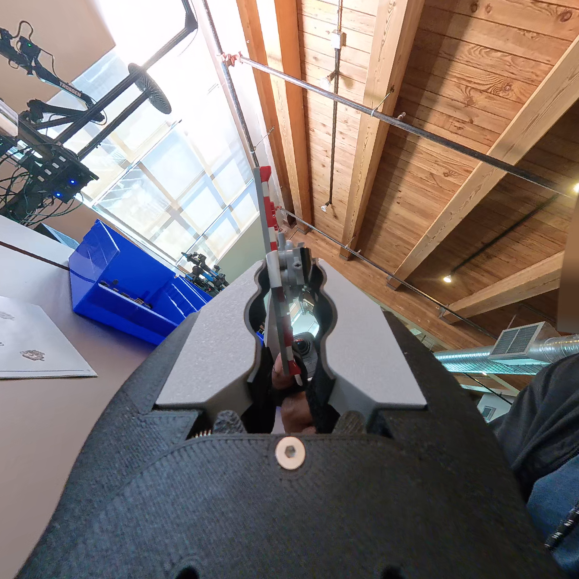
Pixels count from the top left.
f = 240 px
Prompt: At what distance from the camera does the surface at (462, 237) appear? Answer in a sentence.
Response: It's roughly 330 cm from the lens.

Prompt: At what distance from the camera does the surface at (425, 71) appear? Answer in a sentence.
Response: It's roughly 211 cm from the lens.

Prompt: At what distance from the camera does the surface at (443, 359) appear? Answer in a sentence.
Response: It's roughly 489 cm from the lens.

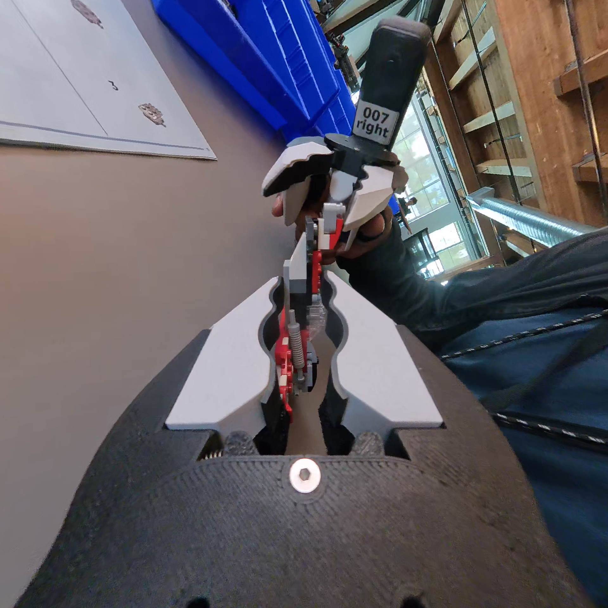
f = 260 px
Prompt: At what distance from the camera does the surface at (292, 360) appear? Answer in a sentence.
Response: It's roughly 14 cm from the lens.

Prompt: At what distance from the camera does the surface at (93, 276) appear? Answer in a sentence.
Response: It's roughly 11 cm from the lens.

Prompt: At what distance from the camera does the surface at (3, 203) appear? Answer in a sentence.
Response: It's roughly 9 cm from the lens.

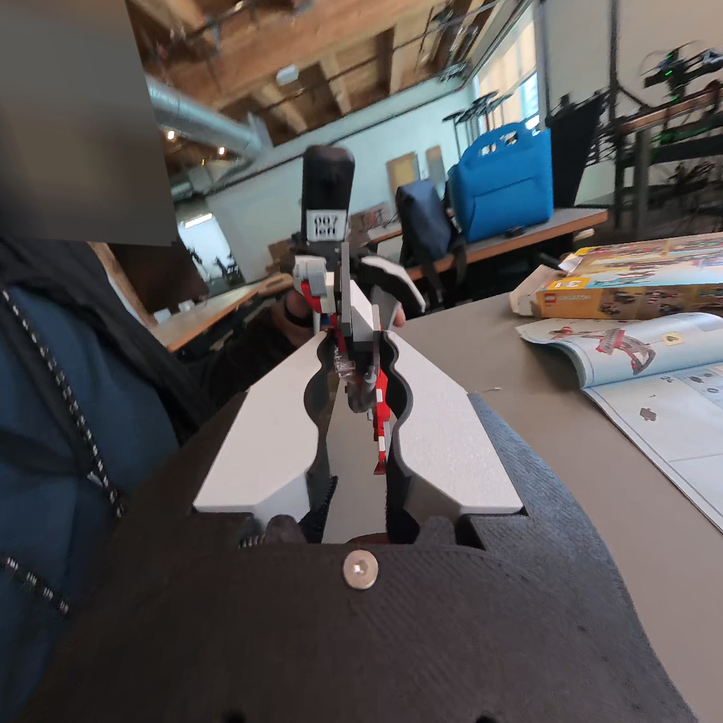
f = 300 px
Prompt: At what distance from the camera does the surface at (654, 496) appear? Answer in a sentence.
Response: It's roughly 21 cm from the lens.

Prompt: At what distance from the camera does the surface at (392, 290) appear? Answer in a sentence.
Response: It's roughly 23 cm from the lens.

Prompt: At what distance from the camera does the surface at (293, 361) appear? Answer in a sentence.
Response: It's roughly 11 cm from the lens.

